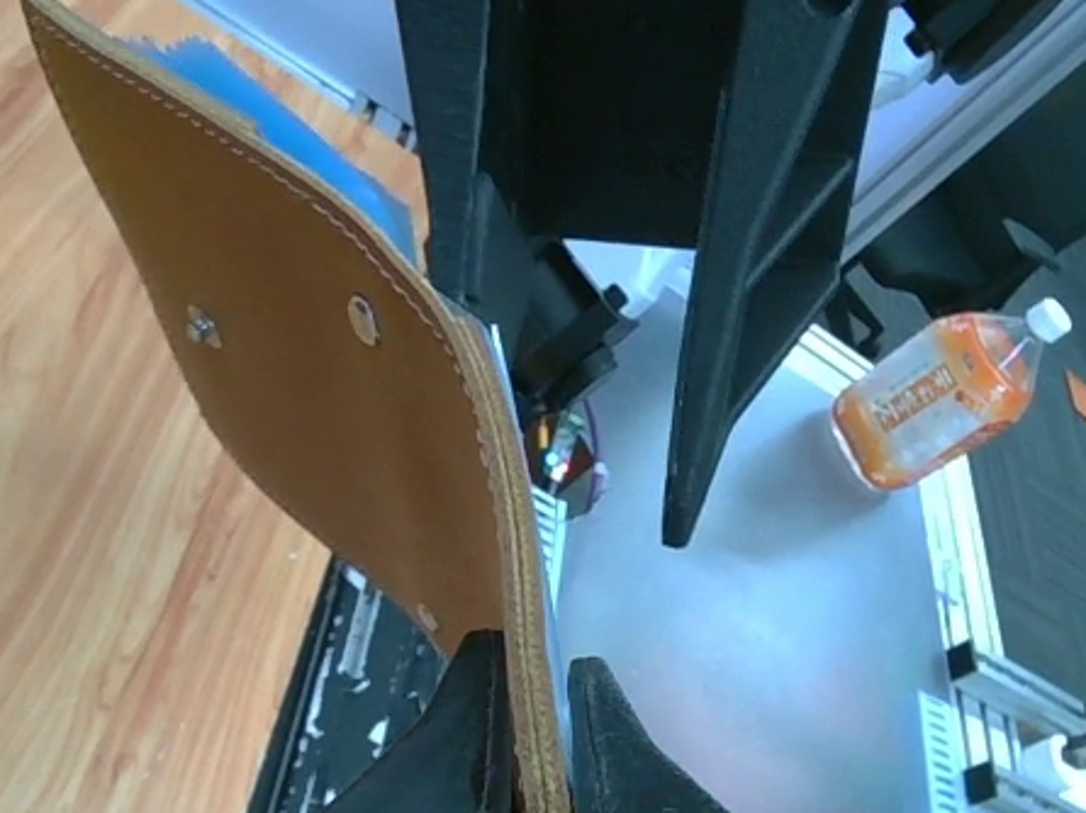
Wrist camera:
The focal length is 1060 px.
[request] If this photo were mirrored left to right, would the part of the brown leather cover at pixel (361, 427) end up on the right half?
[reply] yes
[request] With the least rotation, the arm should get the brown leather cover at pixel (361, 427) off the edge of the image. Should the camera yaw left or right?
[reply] right
